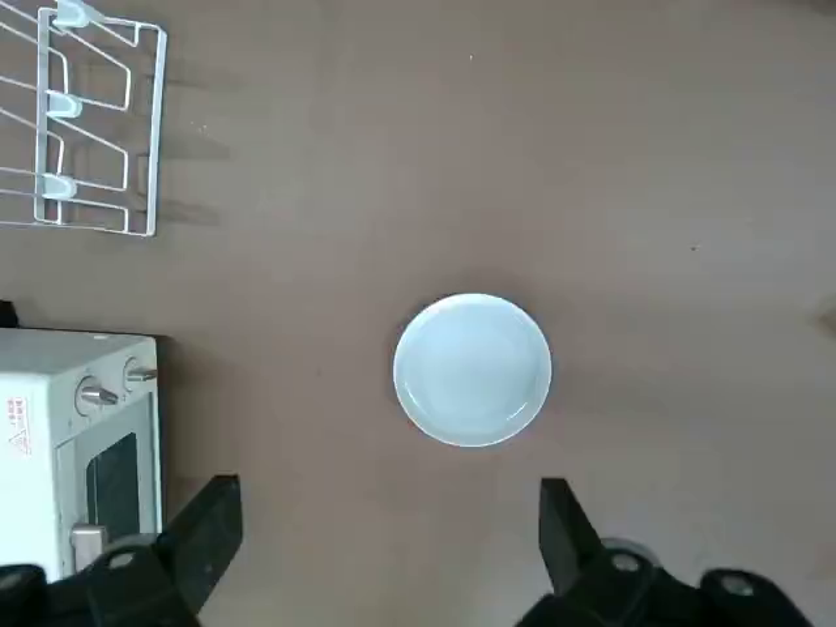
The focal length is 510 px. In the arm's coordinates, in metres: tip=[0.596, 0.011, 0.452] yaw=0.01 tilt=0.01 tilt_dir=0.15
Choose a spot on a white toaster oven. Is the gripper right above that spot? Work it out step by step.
White toaster oven: pixel (80, 414)
Spot straight below the gripper: (416, 317)
Offset right in the image ≈ -0.301 m
Offset up in the image ≈ -0.068 m
Image right, in the arm's axes = (cos(yaw), sin(yaw)) = (cos(0.01), sin(0.01)) = (1.000, 0.010)
Image up, in the arm's axes = (-sin(yaw), cos(yaw)) = (-0.010, 1.000)
Move = offset right × image right + offset up × image up = -0.301 × (1.000, 0.010) + (-0.068) × (-0.010, 1.000) = (-0.300, -0.071) m
Target = tip + move = (0.596, 0.011) + (-0.300, -0.071) = (0.296, -0.060) m
Distance to move = √((-0.300)² + (-0.071)²) = 0.308 m
Lined up (within 0.02 m)? 0.308 ≥ 0.02, so no
